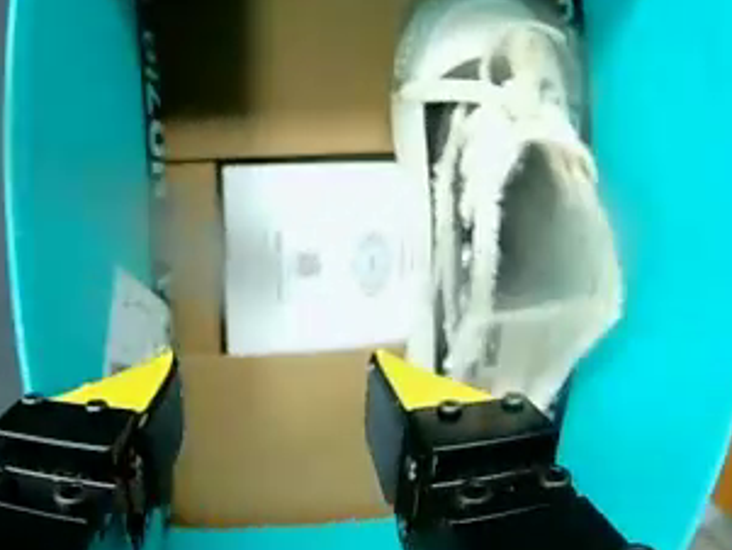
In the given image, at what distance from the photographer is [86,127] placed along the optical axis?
0.534 feet

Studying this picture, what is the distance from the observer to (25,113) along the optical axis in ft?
0.392

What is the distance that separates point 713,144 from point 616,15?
3.82 inches

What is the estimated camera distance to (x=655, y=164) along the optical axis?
0.232 metres

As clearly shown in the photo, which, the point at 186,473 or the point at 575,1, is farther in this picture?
the point at 186,473

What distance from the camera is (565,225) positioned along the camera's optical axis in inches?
9.10

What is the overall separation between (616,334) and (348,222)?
170mm

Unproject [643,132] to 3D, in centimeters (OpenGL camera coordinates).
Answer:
(15.0, 6.6, -23.7)

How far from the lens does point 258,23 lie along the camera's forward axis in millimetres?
258

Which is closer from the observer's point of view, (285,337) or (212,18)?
(212,18)

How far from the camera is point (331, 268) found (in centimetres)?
29.7

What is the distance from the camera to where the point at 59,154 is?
0.143 m

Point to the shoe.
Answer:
[516,193]

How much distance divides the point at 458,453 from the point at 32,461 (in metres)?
0.075

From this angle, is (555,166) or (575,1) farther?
(575,1)

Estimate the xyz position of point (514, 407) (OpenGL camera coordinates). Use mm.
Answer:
(30, -27, -97)

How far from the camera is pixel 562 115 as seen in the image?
22.5cm

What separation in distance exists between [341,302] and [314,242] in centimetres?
4.0

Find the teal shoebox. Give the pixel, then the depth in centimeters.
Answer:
[66, 86], 14.5 centimeters
